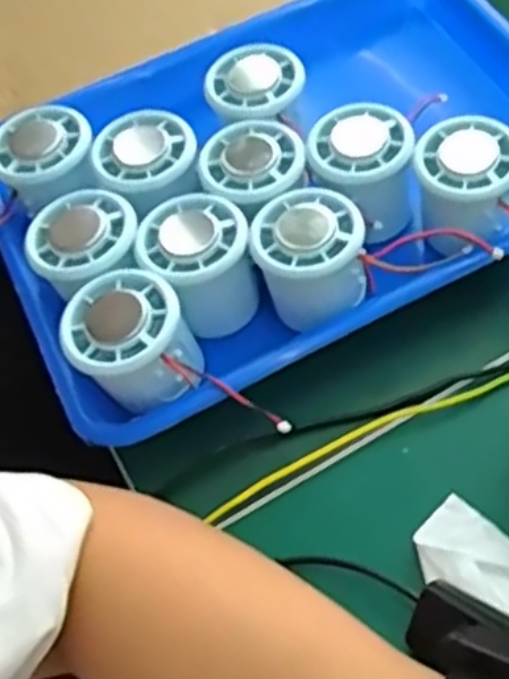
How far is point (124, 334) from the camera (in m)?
0.40
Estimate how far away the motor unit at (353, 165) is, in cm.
46.3
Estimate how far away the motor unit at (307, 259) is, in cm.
44.5
